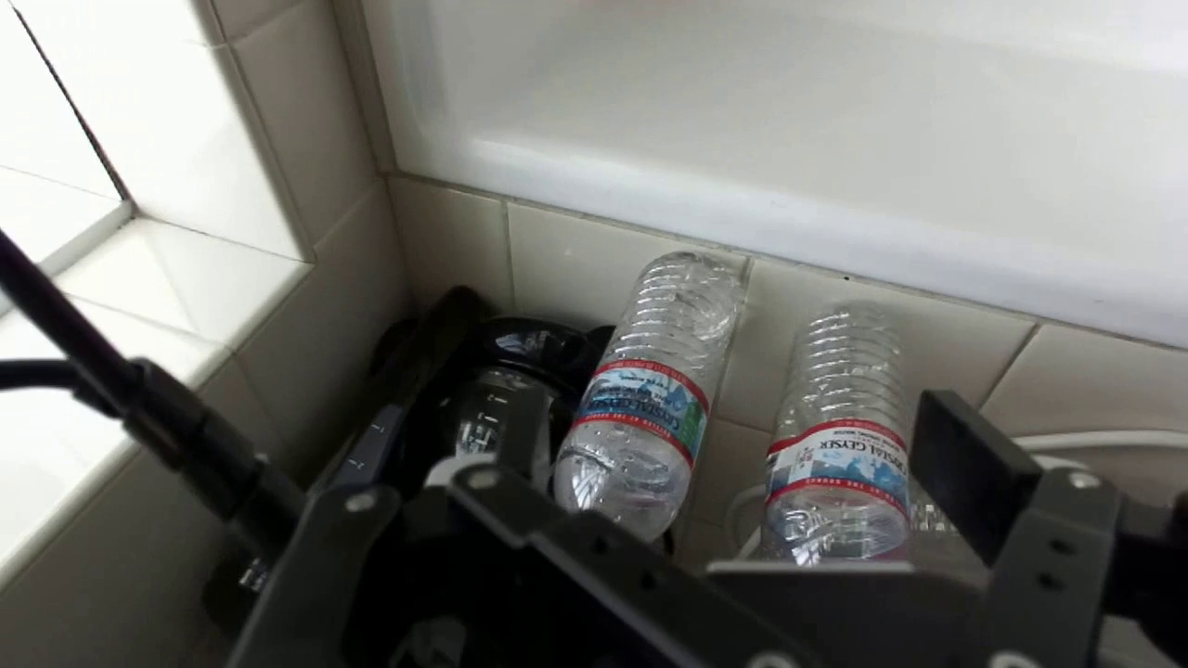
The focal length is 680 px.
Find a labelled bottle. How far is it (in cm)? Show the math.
Position in the image: (640, 399)
Edge pixels: (599, 362), (711, 408)
Apparent size = sqrt((711 - 599)^2 + (408 - 362)^2) = 121 px
Actual size: about 6.1 cm
Distance from the camera = focal length * actual size / apparent size = 680 * 6.1 / 121 = 34.3 cm
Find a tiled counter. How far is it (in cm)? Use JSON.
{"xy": [576, 240], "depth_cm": 42.3}
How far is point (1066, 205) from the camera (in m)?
0.365
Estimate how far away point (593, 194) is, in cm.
39.5
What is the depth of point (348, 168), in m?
0.409
